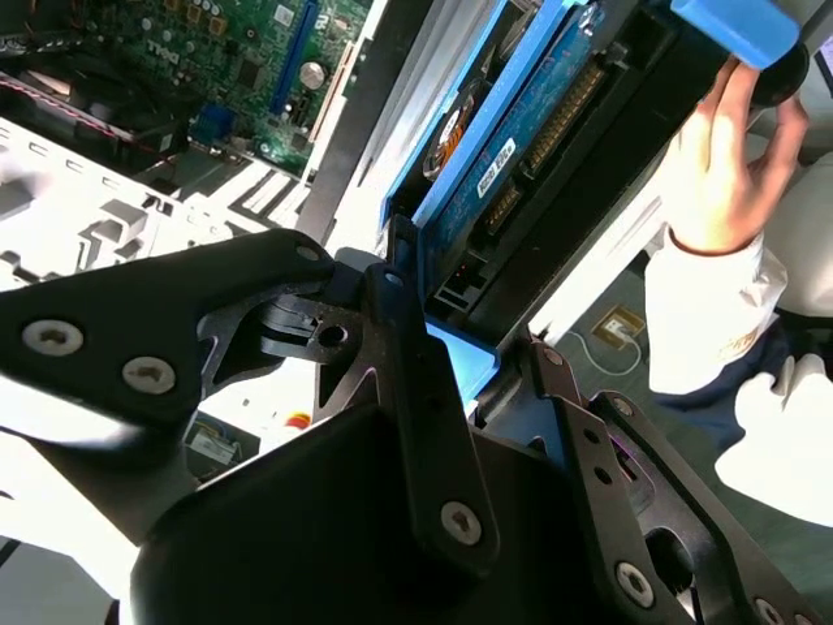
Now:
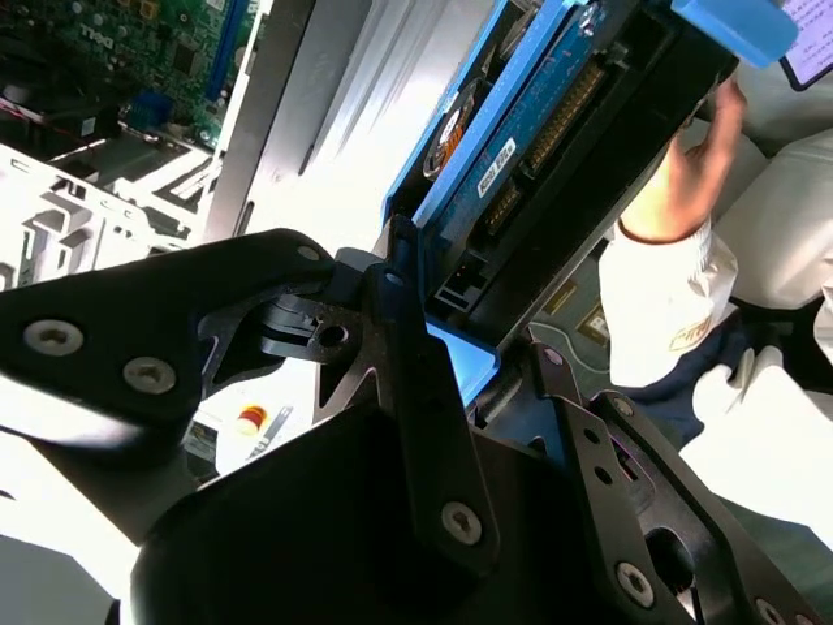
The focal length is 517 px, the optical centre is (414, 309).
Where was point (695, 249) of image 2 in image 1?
[748, 260]
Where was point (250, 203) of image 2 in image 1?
[333, 220]
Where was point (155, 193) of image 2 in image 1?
[230, 207]
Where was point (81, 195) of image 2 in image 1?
[168, 212]
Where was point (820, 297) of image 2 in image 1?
out of view
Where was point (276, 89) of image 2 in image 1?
[374, 110]
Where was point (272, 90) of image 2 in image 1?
[371, 111]
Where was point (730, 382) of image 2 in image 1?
[774, 389]
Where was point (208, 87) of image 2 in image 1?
[272, 101]
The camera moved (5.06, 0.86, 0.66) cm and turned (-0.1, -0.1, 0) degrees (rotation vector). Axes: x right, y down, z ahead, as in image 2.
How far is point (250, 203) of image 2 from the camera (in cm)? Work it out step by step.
In image 1: (333, 220)
Lens distortion: small
Corrected for the turn = (333, 220) rotated by (0.1, 0.1, 0) degrees = (334, 219)
Shift in x = 334 - 250 = 84 px
Pixels from centre = 334 - 414 = -80 px
Depth = (focal length * move right - pixels from centre * move ahead) / shift = (517 * 5.06 - (-80) * 0.66) / 84 = (2616.02 - (-52.8)) / 84 = 2668.82 / 84 = 31.8 cm
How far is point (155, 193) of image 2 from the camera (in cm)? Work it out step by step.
In image 1: (230, 207)
Lens distortion: small
Corrected for the turn = (230, 207) rotated by (0.1, 0.1, 0) degrees = (231, 206)
Shift in x = 231 - 155 = 76 px
Pixels from centre = 231 - 414 = -183 px
Depth = (focal length * move right - pixels from centre * move ahead) / shift = (517 * 5.06 - (-183) * 0.66) / 76 = (2616.02 - (-120.78)) / 76 = 2736.8 / 76 = 36.0 cm
